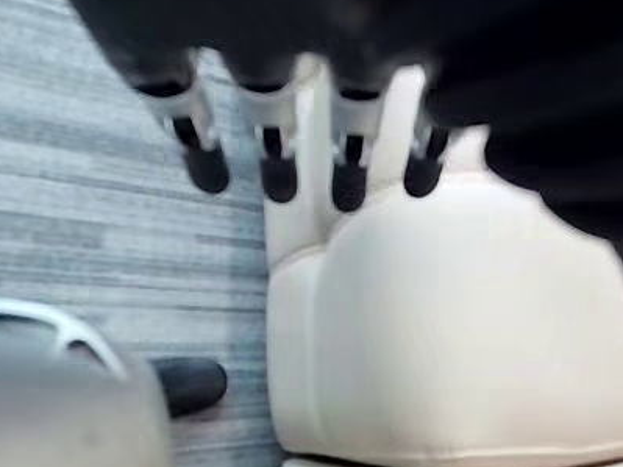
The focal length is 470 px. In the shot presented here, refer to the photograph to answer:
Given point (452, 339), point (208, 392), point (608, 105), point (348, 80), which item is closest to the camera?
point (608, 105)

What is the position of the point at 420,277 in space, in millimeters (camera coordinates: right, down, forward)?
(71, 28, 301)

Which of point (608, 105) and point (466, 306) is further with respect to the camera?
point (466, 306)

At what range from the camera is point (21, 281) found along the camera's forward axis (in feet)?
1.74

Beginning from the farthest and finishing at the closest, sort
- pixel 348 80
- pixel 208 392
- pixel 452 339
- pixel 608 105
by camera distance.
pixel 208 392, pixel 452 339, pixel 348 80, pixel 608 105

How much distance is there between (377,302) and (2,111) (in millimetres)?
505

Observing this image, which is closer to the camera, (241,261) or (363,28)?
(363,28)

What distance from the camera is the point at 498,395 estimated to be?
277 mm

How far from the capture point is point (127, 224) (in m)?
0.59

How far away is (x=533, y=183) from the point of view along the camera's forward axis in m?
0.08

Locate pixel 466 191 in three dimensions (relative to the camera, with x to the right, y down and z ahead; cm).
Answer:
(10.5, -2.8, 31.6)

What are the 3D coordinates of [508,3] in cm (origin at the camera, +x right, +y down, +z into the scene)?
(2.5, -2.9, 6.1)

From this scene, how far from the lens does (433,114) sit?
83 mm

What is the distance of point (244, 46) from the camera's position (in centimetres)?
8.3

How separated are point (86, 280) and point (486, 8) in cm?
56.9

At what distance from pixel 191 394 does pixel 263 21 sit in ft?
1.66

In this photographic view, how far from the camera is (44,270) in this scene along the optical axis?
1.777 ft

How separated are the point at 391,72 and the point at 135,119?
0.61 m

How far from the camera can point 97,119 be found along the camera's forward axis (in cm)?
61.6

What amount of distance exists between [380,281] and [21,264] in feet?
1.38

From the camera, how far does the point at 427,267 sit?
0.30 m

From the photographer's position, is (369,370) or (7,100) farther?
(7,100)

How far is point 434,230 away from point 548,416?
0.464 feet
